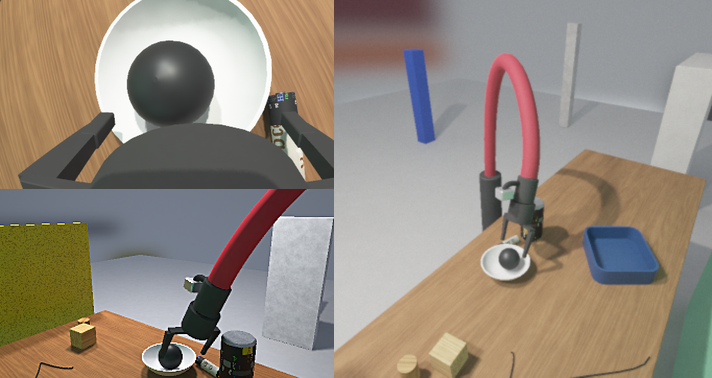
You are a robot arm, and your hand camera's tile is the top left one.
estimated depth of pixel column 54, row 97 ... 235 millimetres
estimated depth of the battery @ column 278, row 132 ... 152 millimetres
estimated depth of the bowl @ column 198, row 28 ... 186 millimetres
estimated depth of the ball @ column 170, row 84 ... 132 millimetres
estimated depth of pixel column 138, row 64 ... 142 millimetres
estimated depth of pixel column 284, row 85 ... 170 millimetres
